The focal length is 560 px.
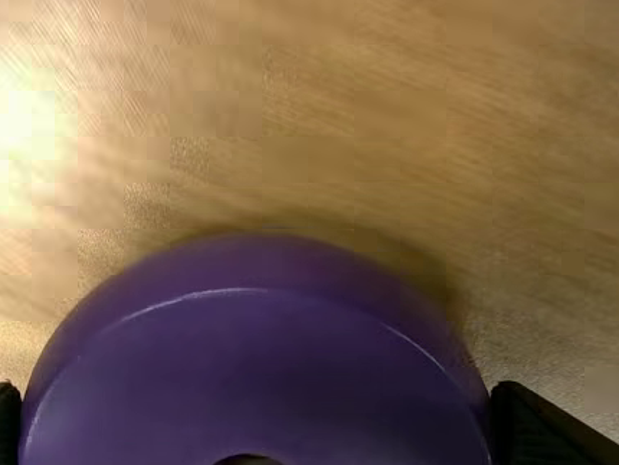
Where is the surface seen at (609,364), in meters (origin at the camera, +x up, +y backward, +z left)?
(-0.025, -0.110, -0.055)

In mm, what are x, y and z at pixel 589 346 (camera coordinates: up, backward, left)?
(-21, -109, -51)

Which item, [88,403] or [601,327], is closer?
[88,403]

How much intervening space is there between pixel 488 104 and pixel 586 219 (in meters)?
0.027

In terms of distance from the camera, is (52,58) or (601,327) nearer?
(52,58)

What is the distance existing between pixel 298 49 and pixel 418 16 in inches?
0.75

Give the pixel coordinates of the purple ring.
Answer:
[262,393]

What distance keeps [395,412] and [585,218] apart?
0.157 ft

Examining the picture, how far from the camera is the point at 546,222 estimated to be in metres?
0.100

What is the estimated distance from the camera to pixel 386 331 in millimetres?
80

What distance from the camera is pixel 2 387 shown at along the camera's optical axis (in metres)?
0.085

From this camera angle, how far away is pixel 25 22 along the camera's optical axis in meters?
0.084

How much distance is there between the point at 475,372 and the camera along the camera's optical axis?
91 millimetres

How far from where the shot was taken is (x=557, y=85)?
9.2 centimetres

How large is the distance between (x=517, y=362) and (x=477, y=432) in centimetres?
2.7

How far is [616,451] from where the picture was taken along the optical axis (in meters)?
0.071

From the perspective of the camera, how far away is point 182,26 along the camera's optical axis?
0.281ft
